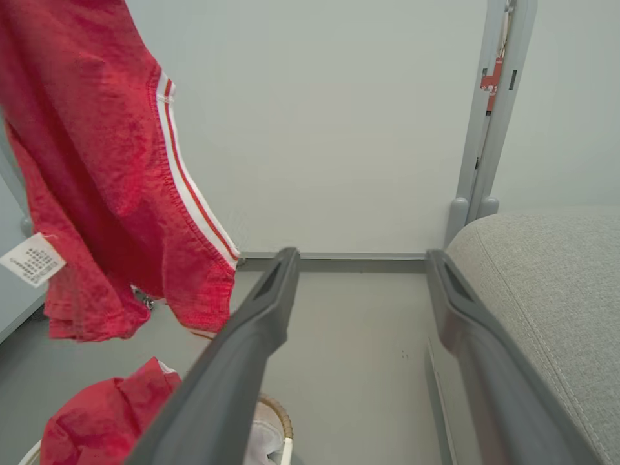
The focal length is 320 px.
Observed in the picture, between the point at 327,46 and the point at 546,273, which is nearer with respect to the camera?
the point at 546,273

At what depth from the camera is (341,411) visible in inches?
21.59

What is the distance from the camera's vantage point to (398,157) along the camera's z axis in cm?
68.8

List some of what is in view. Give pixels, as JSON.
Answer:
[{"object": "label", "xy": [33, 258]}]

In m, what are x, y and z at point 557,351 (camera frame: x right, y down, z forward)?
(0.210, 0.100, 0.232)

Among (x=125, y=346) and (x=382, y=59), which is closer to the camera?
(x=382, y=59)

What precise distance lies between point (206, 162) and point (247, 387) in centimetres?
75.3

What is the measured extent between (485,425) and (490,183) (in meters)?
0.745

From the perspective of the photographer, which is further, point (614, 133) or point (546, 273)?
point (614, 133)

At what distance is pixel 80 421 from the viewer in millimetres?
411

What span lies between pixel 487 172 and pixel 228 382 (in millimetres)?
753

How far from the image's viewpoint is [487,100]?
0.603 meters

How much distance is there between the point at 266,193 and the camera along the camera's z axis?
2.564ft

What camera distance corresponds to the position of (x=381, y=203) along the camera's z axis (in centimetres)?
74.7

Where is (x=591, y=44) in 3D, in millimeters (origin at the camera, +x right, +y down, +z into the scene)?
(516, -352, 521)

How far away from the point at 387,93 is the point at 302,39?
18.7cm

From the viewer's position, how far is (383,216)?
76.4cm

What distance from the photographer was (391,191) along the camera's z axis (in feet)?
2.390
